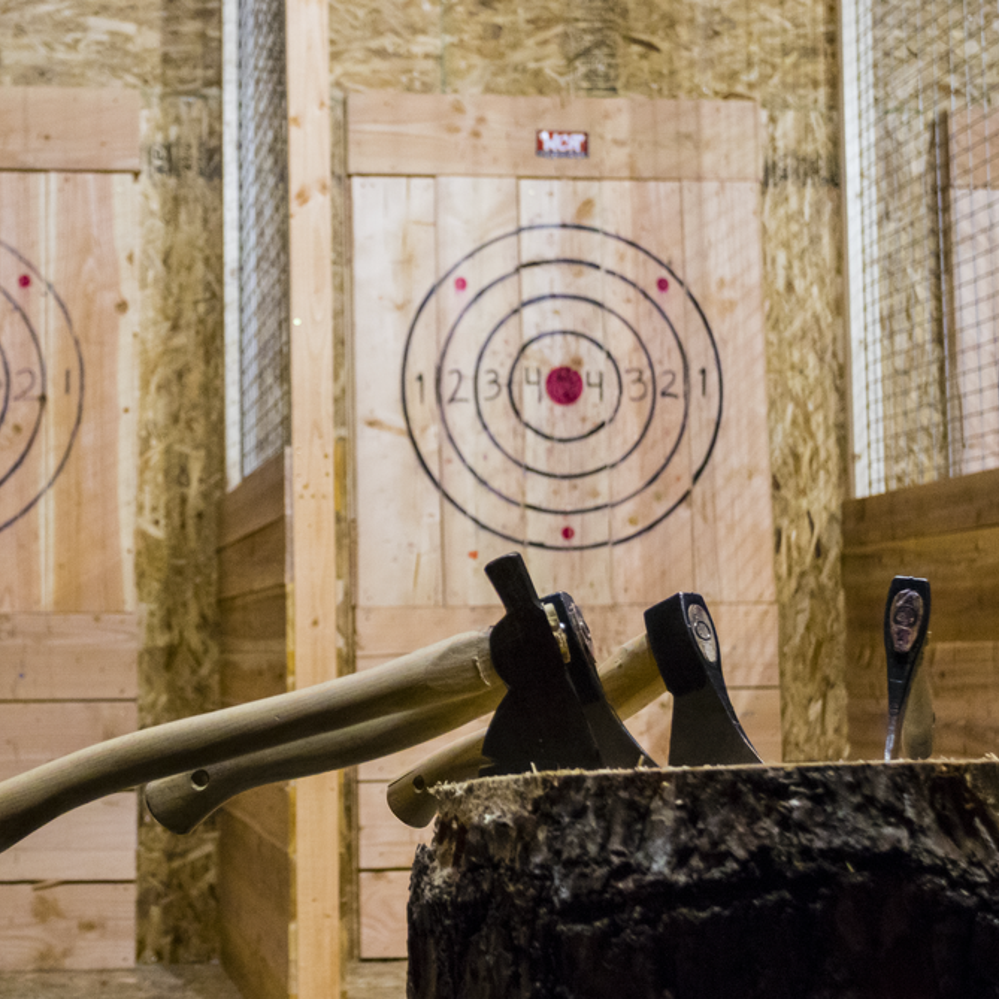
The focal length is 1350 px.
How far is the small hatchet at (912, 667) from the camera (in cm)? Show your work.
Opposite edges: (908, 577), (909, 758)
Actual span ≈ 15.8 cm
Span in the image = sqrt((909 - 908)^2 + (758 - 577)^2) = 181 px
Depth = focal length * actual span / span in the image = 1350 * 15.8 / 181 = 117.8 cm
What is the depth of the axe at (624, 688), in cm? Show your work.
Opposite edges: (387, 787), (738, 719)
Actual span ≈ 30.9 cm
Span in the image = sqrt((738 - 387)^2 + (787 - 719)^2) = 358 px
Depth = focal length * actual span / span in the image = 1350 * 30.9 / 358 = 116.5 cm
